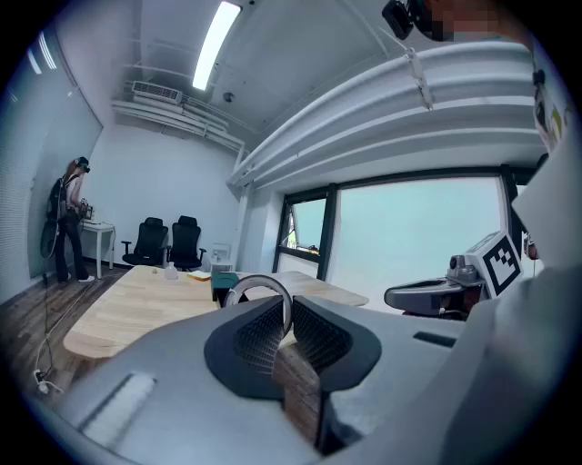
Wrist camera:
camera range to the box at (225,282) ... 633 millimetres
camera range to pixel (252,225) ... 2560 millimetres
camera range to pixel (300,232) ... 2333 millimetres
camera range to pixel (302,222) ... 2257 millimetres
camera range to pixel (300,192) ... 2071 millimetres
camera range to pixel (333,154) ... 1301 millimetres
